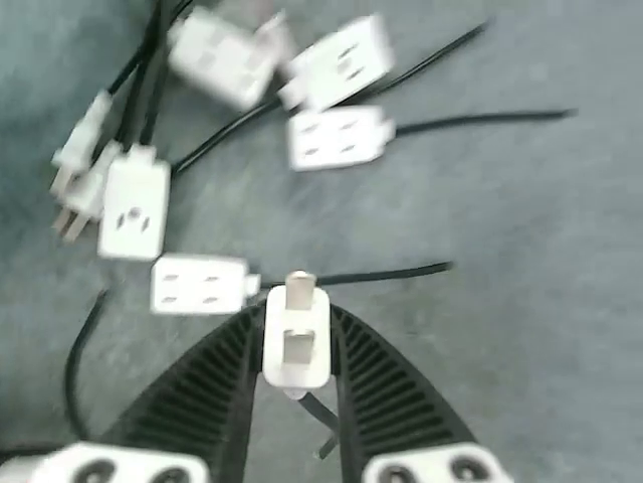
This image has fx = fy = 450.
Quick one: depth of the white two-prong plug at <296, 347>? A rough figure will do.

12 centimetres.

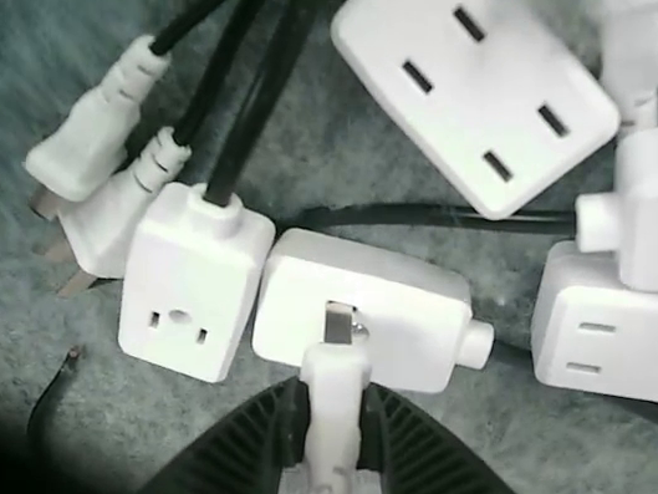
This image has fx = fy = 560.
Quick one: depth of the multi-socket strip at <475, 81>? A rough figure will do.

11 centimetres.

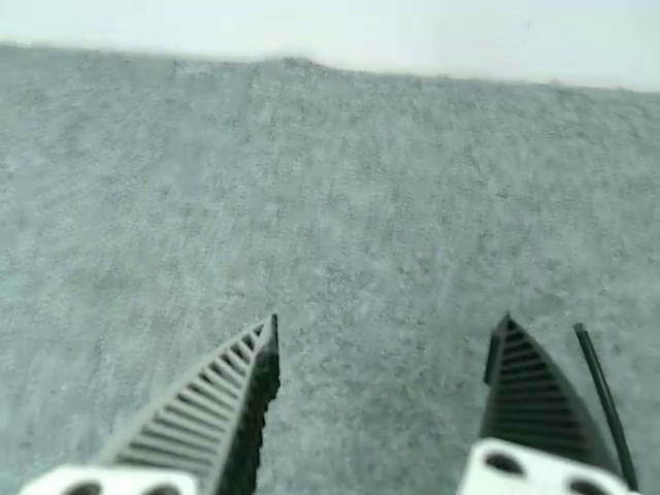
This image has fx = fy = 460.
Quick one: depth of the spot at <114, 109>? A rough figure will do.

29 centimetres.

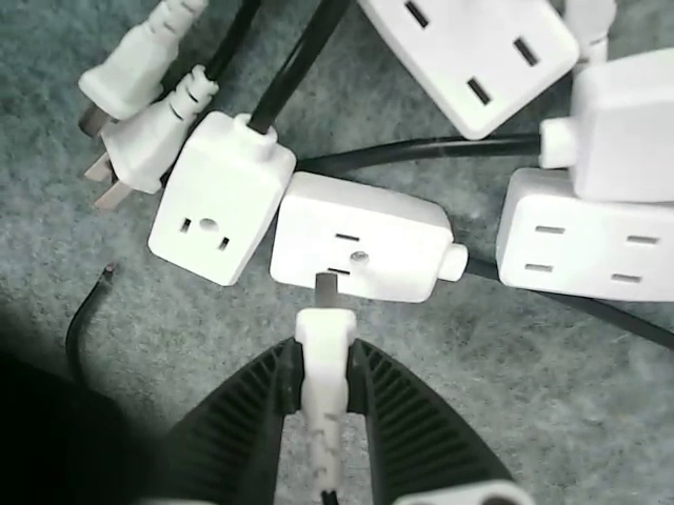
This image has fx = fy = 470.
Quick one: depth of the white plug at <323, 335>? A rough figure will do.

12 centimetres.

